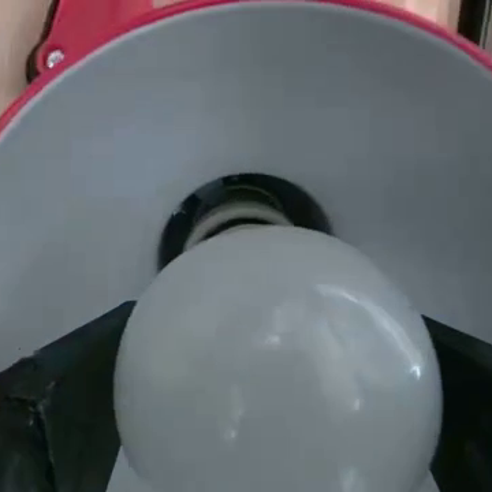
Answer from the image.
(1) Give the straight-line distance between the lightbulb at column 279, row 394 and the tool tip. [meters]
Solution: 0.04 m
